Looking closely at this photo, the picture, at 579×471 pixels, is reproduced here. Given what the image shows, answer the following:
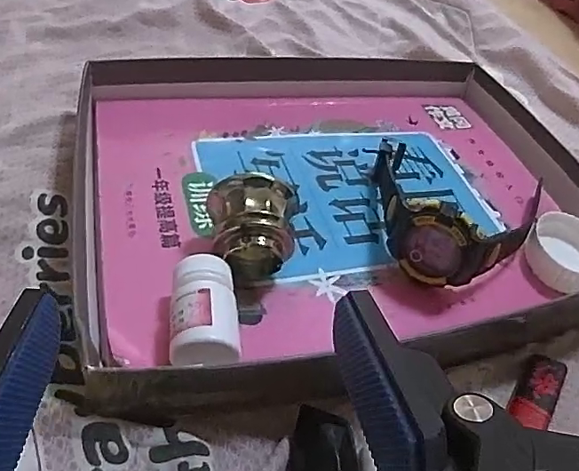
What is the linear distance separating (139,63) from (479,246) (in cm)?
23.5

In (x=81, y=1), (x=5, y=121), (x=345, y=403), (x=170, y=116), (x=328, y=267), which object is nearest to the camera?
(x=345, y=403)

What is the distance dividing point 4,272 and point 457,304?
8.66 inches

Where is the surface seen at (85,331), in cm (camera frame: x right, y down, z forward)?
(-7.2, 3.6, 18.6)

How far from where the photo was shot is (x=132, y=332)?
0.718 ft

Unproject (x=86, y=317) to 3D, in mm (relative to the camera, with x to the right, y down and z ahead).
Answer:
(-76, 33, 198)

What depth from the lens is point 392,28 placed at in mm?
516

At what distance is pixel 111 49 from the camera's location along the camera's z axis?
15.63 inches

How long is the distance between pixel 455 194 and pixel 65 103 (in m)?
0.258

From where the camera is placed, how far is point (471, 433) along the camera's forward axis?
0.079 meters

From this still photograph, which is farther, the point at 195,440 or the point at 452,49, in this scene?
the point at 452,49

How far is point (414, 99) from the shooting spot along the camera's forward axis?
41.0 cm

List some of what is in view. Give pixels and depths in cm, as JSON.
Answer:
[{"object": "shallow box tray", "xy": [501, 194], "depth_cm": 34.0}, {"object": "white cap", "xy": [567, 251], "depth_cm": 29.6}, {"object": "brass knob", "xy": [253, 228], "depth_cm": 23.3}, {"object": "small white bottle", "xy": [204, 315], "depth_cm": 20.2}, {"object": "red lighter", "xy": [535, 388], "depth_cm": 24.2}]

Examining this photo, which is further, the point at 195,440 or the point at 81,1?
the point at 81,1

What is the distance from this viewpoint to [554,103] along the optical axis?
1.541ft

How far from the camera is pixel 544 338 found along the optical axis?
266 mm

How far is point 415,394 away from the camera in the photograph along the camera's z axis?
0.090m

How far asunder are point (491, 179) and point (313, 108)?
133 millimetres
